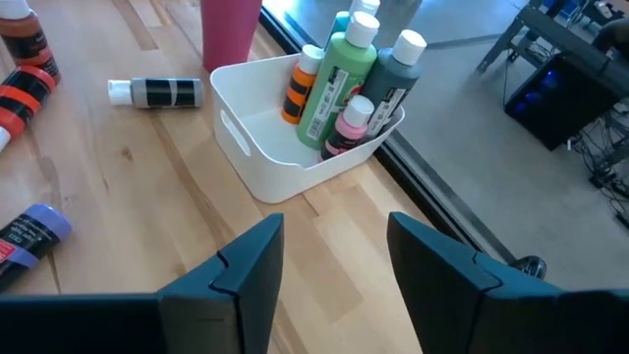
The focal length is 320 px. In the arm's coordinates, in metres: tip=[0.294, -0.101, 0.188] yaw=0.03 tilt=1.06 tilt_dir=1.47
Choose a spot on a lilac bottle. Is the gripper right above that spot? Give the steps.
Lilac bottle: at (40, 227)
Spot straight below the gripper: (266, 347)
Error right in the picture ≈ -0.182 m
Error up in the picture ≈ 0.062 m
Picture right, in the arm's axes = (cos(yaw), sin(yaw)) = (cos(0.03), sin(0.03)) = (1.000, 0.030)
Picture up, in the arm's axes = (-sin(yaw), cos(yaw)) = (-0.030, 1.000)
Move = error right * picture right + error up * picture up = -0.182 * (1.000, 0.030) + 0.062 * (-0.030, 1.000) = (-0.184, 0.057) m
Target = tip + move = (0.294, -0.101) + (-0.184, 0.057) = (0.110, -0.044) m
Length of the move = sqrt((-0.184)^2 + 0.057^2) = 0.193 m
Lined up (within 0.02 m)? 0.193 >= 0.02, so no
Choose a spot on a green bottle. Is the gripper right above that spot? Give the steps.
Green bottle: at (350, 57)
Spot straight below the gripper: (266, 347)
Error right in the picture ≈ 0.040 m
Error up in the picture ≈ 0.225 m
Picture right, in the arm's axes = (cos(yaw), sin(yaw)) = (cos(0.03), sin(0.03)) = (1.000, 0.030)
Picture up, in the arm's axes = (-sin(yaw), cos(yaw)) = (-0.030, 1.000)
Move = error right * picture right + error up * picture up = 0.040 * (1.000, 0.030) + 0.225 * (-0.030, 1.000) = (0.033, 0.226) m
Target = tip + move = (0.294, -0.101) + (0.033, 0.226) = (0.327, 0.125) m
Length of the move = sqrt(0.033^2 + 0.226^2) = 0.228 m
Lined up (within 0.02 m)? 0.228 >= 0.02, so no
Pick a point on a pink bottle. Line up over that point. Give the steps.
Pink bottle: at (228, 15)
Spot straight below the gripper: (266, 347)
Error right in the picture ≈ -0.090 m
Error up in the picture ≈ 0.321 m
Picture right, in the arm's axes = (cos(yaw), sin(yaw)) = (cos(0.03), sin(0.03)) = (1.000, 0.030)
Picture up, in the arm's axes = (-sin(yaw), cos(yaw)) = (-0.030, 1.000)
Move = error right * picture right + error up * picture up = -0.090 * (1.000, 0.030) + 0.321 * (-0.030, 1.000) = (-0.100, 0.318) m
Target = tip + move = (0.294, -0.101) + (-0.100, 0.318) = (0.194, 0.217) m
Length of the move = sqrt((-0.100)^2 + 0.318^2) = 0.333 m
Lined up before moving (within 0.02 m)? 0.333 >= 0.02, so no
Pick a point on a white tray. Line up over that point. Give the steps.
White tray: at (276, 163)
Spot straight below the gripper: (266, 347)
Error right in the picture ≈ -0.014 m (measured parallel to the ground, though from here the point appears right of the landing spot)
Error up in the picture ≈ 0.127 m
Picture right, in the arm's axes = (cos(yaw), sin(yaw)) = (cos(0.03), sin(0.03)) = (1.000, 0.030)
Picture up, in the arm's axes = (-sin(yaw), cos(yaw)) = (-0.030, 1.000)
Move = error right * picture right + error up * picture up = -0.014 * (1.000, 0.030) + 0.127 * (-0.030, 1.000) = (-0.018, 0.127) m
Target = tip + move = (0.294, -0.101) + (-0.018, 0.127) = (0.276, 0.026) m
Length of the move = sqrt((-0.018)^2 + 0.127^2) = 0.128 m
Lined up before moving (within 0.02 m)? 0.128 >= 0.02, so no
